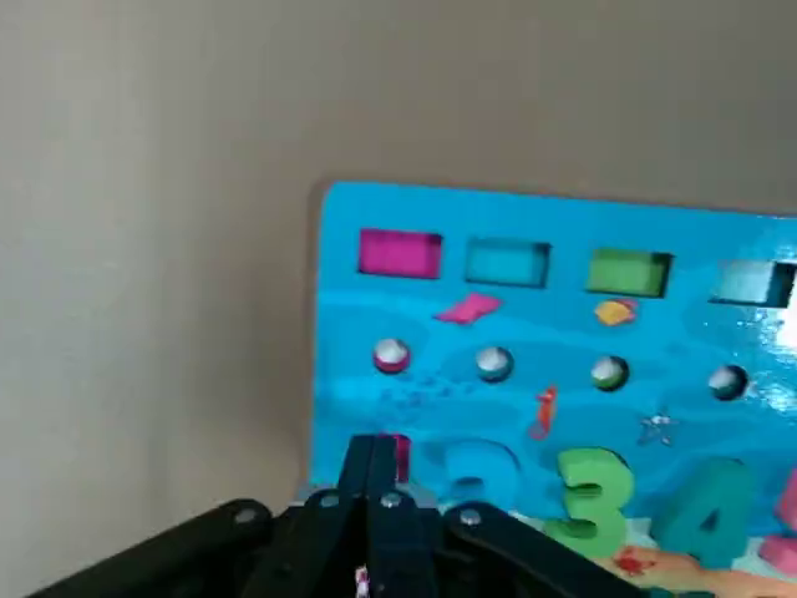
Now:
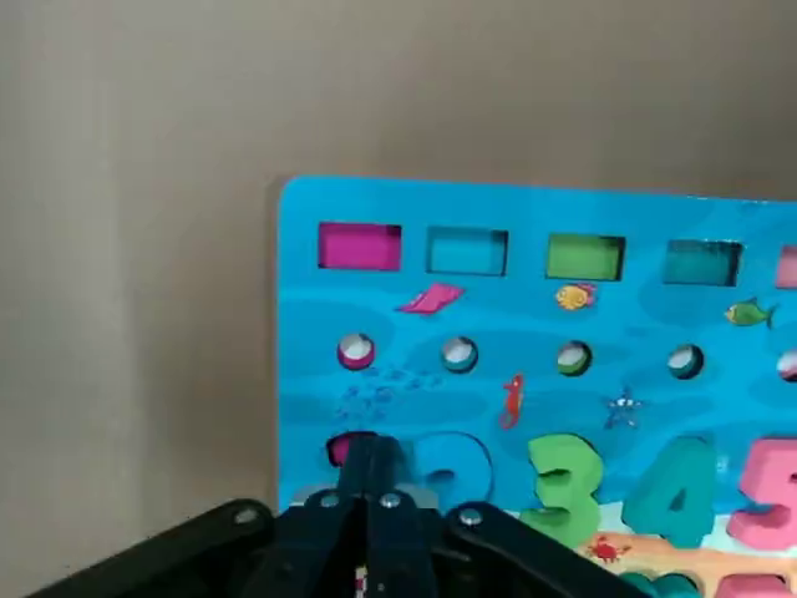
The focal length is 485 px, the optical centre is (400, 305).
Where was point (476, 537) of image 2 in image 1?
on the gripper
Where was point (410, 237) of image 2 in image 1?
moved
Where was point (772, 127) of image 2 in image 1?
out of view
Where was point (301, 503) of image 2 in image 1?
on the gripper
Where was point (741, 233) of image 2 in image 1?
out of view
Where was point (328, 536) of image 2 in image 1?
on the gripper
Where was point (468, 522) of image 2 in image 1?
on the gripper
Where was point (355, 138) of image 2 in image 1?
out of view
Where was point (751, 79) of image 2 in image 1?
out of view
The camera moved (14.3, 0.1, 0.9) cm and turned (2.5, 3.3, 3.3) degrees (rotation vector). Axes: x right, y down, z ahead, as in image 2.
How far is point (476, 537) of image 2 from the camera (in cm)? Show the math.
Match in image 1: it moves with the camera, so can't triangulate
Depth ≈ 9.6 cm
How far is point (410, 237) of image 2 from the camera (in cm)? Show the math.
Match in image 1: it moved, so can't triangulate
Depth ≈ 14.3 cm
